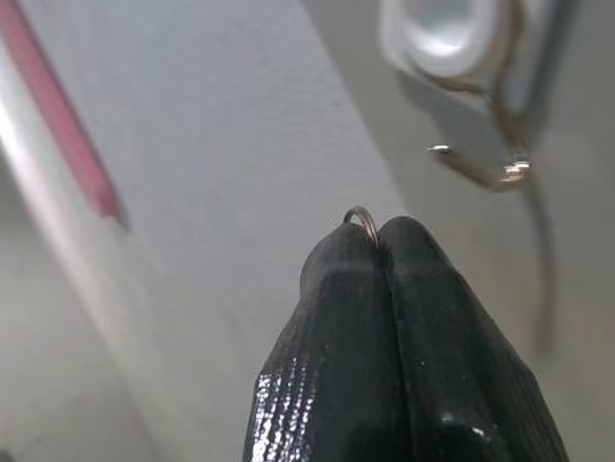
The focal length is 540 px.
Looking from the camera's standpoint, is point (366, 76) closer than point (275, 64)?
Yes

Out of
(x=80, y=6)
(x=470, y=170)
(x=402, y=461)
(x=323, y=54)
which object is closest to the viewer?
(x=402, y=461)

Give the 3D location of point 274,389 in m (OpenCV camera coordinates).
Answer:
(-0.004, 0.018, 0.062)

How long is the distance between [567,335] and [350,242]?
6.5 cm

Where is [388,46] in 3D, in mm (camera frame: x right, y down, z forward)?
(19, -43, 125)

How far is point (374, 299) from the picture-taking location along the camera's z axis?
0.234ft

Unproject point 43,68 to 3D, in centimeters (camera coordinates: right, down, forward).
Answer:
(-22.4, -13.8, 46.9)

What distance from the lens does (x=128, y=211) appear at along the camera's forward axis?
493 millimetres

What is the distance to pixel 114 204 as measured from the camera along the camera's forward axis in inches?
20.08

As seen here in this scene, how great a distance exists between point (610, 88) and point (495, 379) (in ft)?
0.184

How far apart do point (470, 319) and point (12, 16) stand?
0.526m

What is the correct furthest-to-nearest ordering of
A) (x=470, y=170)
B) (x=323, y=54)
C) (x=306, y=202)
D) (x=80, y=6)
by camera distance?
(x=80, y=6), (x=306, y=202), (x=323, y=54), (x=470, y=170)

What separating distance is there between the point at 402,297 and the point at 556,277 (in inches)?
2.27

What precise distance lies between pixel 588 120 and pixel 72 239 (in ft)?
2.917

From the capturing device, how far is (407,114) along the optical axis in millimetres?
134

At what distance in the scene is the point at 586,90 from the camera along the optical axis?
9.0 centimetres

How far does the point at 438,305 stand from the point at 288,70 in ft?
0.417

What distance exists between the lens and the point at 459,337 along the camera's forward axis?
65mm

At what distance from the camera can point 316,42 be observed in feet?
0.514

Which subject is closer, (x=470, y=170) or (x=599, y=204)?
(x=599, y=204)

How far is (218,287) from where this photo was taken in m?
0.375

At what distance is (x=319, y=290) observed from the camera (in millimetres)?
74

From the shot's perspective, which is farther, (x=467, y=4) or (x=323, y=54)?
(x=323, y=54)
